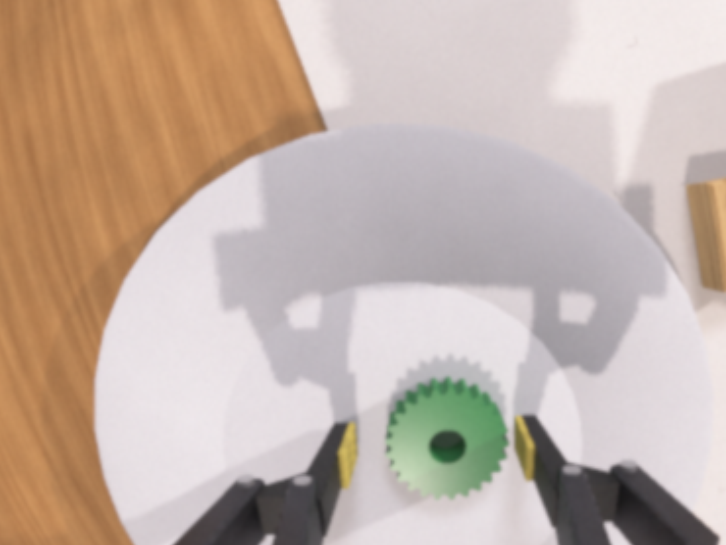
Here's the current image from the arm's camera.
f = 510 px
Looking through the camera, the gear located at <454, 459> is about 15.3 centimetres away.
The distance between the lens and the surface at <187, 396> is 16.5 centimetres.
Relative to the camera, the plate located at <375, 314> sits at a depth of 16.1 centimetres.
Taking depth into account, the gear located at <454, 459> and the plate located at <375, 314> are 5.3 centimetres apart.
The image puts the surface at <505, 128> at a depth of 15.6 centimetres.
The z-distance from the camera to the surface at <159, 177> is 16.9 centimetres.
